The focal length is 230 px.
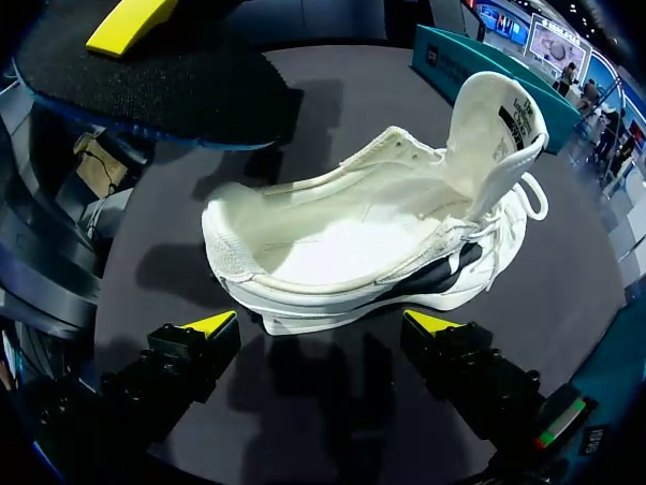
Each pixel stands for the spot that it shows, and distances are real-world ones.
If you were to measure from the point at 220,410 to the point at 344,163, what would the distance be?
22.2 centimetres

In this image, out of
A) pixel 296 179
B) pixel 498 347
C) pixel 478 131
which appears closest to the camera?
pixel 478 131

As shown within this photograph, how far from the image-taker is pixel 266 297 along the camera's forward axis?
0.372 feet

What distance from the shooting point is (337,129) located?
0.307 metres

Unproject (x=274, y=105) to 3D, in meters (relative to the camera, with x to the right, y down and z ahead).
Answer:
(-0.022, -0.061, 0.087)

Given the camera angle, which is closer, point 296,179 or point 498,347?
point 498,347

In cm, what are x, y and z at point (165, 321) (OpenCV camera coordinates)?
(-16.0, 8.3, 18.3)

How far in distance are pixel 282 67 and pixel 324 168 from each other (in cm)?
44.9

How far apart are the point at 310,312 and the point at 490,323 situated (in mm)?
180

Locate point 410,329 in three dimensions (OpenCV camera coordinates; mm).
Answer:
(45, 45, 104)

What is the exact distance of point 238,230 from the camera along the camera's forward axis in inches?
3.99

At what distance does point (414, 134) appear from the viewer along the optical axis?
0.298 metres

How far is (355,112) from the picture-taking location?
0.330m

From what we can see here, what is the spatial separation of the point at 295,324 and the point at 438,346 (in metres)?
0.117

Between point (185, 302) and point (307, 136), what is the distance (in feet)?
0.866

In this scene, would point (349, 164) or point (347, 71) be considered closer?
point (349, 164)

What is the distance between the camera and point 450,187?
0.157m

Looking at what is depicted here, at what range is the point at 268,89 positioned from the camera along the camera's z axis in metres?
0.085

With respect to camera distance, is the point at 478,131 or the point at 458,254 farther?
the point at 458,254

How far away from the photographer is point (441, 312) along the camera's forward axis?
17.9 cm

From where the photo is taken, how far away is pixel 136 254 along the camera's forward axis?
0.726 ft

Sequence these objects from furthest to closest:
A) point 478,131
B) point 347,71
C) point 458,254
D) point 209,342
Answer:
point 347,71
point 458,254
point 478,131
point 209,342

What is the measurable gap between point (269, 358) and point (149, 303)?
0.151m
